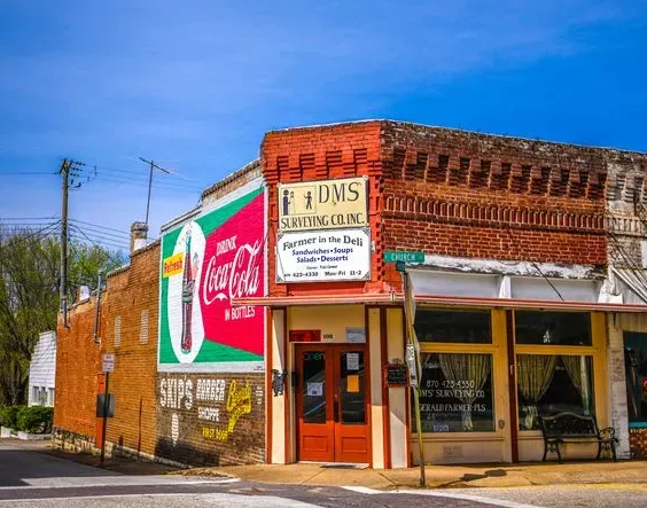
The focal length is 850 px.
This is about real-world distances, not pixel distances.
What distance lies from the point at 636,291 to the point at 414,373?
22.8ft

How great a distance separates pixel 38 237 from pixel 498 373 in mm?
42386

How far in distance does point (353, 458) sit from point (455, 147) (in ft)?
21.0

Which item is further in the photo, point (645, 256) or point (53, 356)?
point (53, 356)

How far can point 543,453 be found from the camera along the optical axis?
56.7ft

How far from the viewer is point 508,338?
57.0 ft

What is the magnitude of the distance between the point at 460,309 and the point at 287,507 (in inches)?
280

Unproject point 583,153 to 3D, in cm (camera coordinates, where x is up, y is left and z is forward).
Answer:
(218, -561, 1854)

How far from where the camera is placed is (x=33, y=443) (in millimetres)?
41108

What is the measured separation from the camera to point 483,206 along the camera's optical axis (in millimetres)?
17363

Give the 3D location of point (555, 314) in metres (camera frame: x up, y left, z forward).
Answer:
(-1.26, -4.83, 17.97)

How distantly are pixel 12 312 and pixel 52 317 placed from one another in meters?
2.54

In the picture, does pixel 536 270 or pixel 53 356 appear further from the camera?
pixel 53 356

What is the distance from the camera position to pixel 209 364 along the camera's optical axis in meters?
20.3

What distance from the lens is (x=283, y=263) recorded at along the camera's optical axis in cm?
1666

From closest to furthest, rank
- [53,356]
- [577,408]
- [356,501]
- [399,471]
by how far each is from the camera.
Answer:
[356,501]
[399,471]
[577,408]
[53,356]

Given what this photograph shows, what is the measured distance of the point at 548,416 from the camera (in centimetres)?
1754

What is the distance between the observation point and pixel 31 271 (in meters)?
53.7

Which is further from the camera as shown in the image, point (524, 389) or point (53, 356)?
point (53, 356)

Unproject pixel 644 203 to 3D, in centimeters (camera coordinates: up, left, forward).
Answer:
(114, -718, 1932)

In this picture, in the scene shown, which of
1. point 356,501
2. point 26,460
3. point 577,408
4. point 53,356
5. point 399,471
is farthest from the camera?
point 53,356

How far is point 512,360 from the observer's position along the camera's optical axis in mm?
17323

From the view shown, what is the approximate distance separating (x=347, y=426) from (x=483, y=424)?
9.22ft
